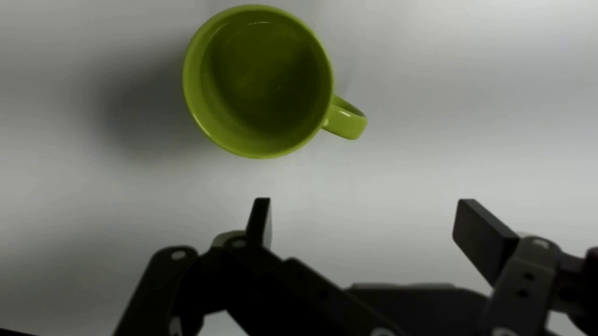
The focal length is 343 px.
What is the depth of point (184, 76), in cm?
18.7
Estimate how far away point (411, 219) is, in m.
0.34
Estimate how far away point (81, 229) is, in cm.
33.2
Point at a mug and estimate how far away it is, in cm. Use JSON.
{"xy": [262, 79], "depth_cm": 28.0}
